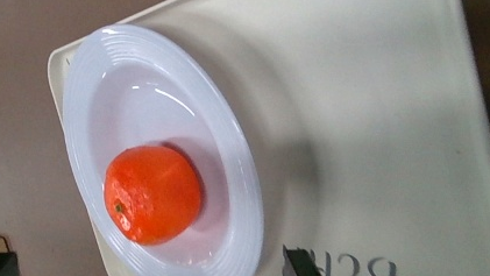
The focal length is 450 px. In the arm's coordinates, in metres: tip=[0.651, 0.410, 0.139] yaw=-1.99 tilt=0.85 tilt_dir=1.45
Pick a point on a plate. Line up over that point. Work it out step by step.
Plate: at (135, 90)
Spot straight below the gripper: (342, 141)
Gap right in the picture ≈ -0.185 m
Gap up in the picture ≈ -0.015 m (measured parallel to the ground, though from here the point appears above the landing spot)
Picture right, in the arm's axes = (cos(yaw), sin(yaw)) = (cos(-1.99), sin(-1.99)) = (-0.407, -0.913)
Picture up, in the arm's axes = (-sin(yaw), cos(yaw)) = (0.913, -0.407)
Move = gap right × picture right + gap up × picture up = -0.185 × (-0.407, -0.913) + (-0.015) × (0.913, -0.407) = (0.062, 0.175) m
Target = tip + move = (0.651, 0.410) + (0.062, 0.175) = (0.713, 0.585) m
Distance to move = √(0.062² + 0.175²) = 0.186 m
Lined up already (within 0.02 m)? 0.186 ≥ 0.02, so no
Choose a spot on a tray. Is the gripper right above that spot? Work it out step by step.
Tray: at (332, 43)
Spot straight below the gripper: (342, 141)
Gap right in the picture ≈ -0.011 m
Gap up in the picture ≈ 0.055 m
Picture right, in the arm's axes = (cos(yaw), sin(yaw)) = (cos(-1.99), sin(-1.99)) = (-0.407, -0.913)
Picture up, in the arm's axes = (-sin(yaw), cos(yaw)) = (0.913, -0.407)
Move = gap right × picture right + gap up × picture up = -0.011 × (-0.407, -0.913) + 0.055 × (0.913, -0.407) = (0.055, -0.012) m
Target = tip + move = (0.651, 0.410) + (0.055, -0.012) = (0.706, 0.398) m
Distance to move = √(0.055² + (-0.012)²) = 0.056 m
Lined up (within 0.02 m)? 0.056 ≥ 0.02, so no
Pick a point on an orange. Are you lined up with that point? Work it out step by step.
Orange: at (153, 186)
Spot straight below the gripper: (342, 141)
Gap right in the picture ≈ -0.108 m
Gap up in the picture ≈ -0.055 m
Picture right, in the arm's axes = (cos(yaw), sin(yaw)) = (cos(-1.99), sin(-1.99)) = (-0.407, -0.913)
Picture up, in the arm's axes = (-sin(yaw), cos(yaw)) = (0.913, -0.407)
Move = gap right × picture right + gap up × picture up = -0.108 × (-0.407, -0.913) + (-0.055) × (0.913, -0.407) = (-0.006, 0.121) m
Target = tip + move = (0.651, 0.410) + (-0.006, 0.121) = (0.645, 0.531) m
Distance to move = √((-0.006)² + 0.121²) = 0.121 m
Lined up (within 0.02 m)? 0.121 ≥ 0.02, so no
